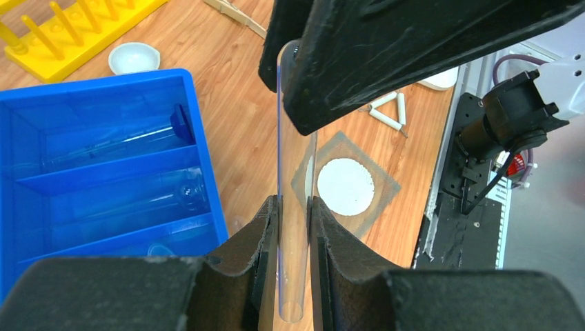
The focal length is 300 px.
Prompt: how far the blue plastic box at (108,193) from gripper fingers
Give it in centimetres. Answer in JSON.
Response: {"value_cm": 31.1}

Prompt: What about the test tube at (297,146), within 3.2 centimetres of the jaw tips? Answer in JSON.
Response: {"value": false}

